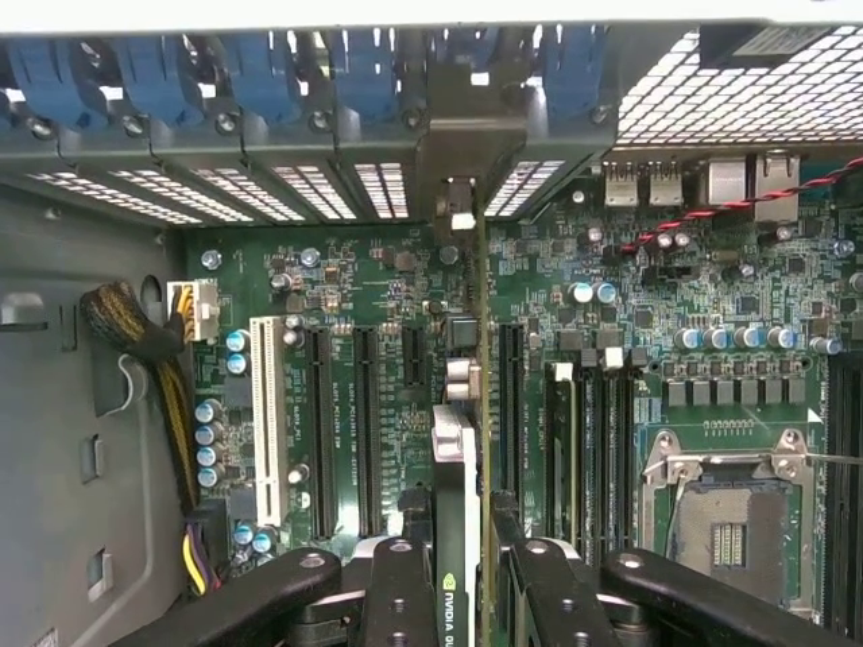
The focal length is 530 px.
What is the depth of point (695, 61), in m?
0.121
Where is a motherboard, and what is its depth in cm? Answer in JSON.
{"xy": [657, 376], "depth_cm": 22.7}
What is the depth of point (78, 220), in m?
0.163
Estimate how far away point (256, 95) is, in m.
0.104
